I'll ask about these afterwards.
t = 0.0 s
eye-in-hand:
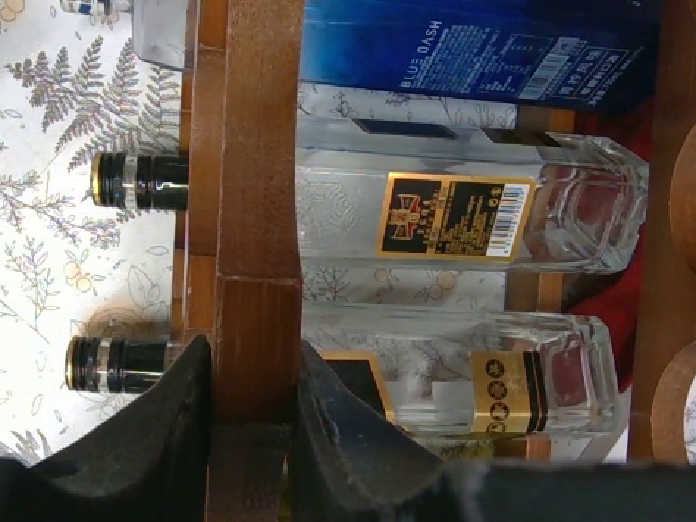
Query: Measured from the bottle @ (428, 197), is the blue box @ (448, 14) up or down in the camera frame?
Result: Up.
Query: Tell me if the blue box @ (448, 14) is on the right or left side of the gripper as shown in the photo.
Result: Right.
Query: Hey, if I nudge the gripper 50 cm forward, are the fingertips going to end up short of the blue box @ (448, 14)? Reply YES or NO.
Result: NO.
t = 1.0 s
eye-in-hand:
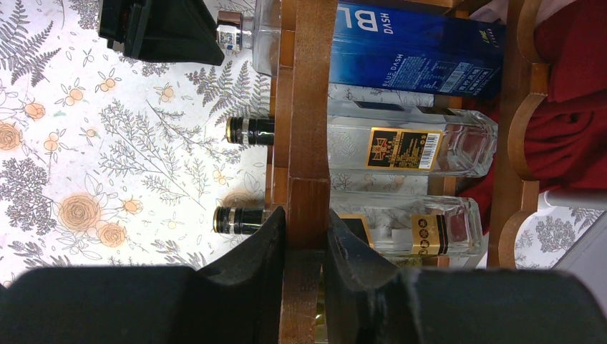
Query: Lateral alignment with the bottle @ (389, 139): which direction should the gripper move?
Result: Right.
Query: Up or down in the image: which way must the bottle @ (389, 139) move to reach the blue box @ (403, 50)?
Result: Up.
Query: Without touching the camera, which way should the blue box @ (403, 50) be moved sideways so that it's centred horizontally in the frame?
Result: Left.
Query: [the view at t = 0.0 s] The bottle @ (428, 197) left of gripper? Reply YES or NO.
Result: NO.
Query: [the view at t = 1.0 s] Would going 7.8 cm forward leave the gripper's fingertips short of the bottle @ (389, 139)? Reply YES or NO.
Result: YES.
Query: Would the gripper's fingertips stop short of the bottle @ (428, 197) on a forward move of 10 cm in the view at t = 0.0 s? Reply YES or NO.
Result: YES.
